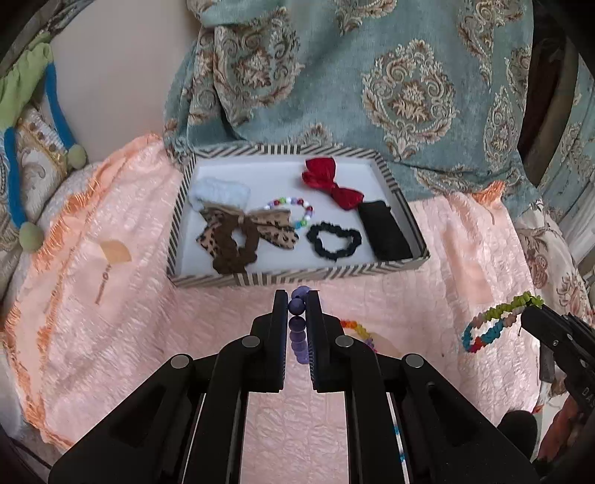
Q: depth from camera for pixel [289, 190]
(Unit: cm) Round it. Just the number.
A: 35
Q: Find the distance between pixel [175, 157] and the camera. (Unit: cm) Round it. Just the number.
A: 36
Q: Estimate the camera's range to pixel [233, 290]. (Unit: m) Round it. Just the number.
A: 0.25
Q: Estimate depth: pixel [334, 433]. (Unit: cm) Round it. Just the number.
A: 17
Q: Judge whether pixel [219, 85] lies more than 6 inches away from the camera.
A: yes
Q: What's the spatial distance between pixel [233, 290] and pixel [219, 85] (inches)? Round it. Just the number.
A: 13
